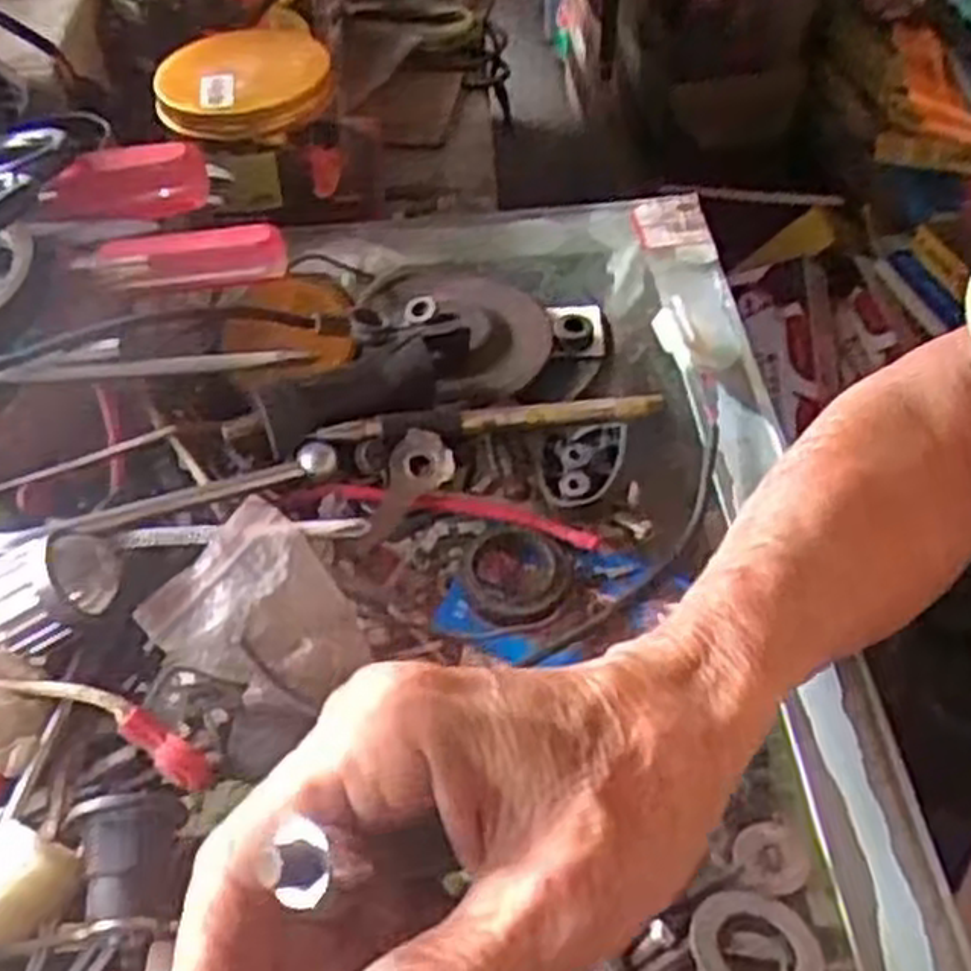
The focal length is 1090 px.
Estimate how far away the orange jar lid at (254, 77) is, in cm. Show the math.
Opposite edges: (152, 89), (334, 82)
Physical size ~ 8.4 cm
Size in pixels = sqrt((334 - 152)**2 + (89 - 82)**2) = 182 px
Depth = focal length * physical size / size in pixels = 1090 * 8.4 / 182 = 50.3 cm
